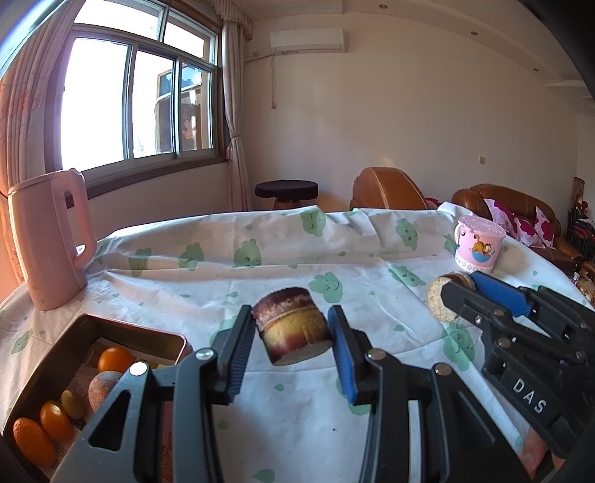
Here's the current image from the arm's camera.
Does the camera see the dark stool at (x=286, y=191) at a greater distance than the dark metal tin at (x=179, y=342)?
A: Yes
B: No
A: Yes
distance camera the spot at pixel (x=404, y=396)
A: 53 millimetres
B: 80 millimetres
A: 53 millimetres
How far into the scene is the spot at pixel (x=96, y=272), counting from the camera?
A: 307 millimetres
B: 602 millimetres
A: 307 millimetres
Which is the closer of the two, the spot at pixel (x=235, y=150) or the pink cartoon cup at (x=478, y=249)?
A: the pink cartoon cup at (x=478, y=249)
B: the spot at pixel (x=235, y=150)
A: the pink cartoon cup at (x=478, y=249)
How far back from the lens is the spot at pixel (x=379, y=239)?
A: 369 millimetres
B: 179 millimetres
A: 369 millimetres
